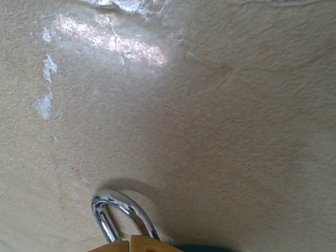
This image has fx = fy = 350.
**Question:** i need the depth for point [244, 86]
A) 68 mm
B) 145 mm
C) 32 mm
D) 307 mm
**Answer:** A

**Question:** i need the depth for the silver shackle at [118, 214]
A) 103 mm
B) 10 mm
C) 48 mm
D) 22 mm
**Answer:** A

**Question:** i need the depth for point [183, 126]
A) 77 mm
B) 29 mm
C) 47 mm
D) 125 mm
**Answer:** A

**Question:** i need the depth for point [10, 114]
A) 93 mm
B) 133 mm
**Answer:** A

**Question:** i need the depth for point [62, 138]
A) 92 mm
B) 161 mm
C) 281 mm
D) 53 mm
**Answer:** A

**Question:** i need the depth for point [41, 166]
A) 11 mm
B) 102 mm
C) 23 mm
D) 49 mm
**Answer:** B

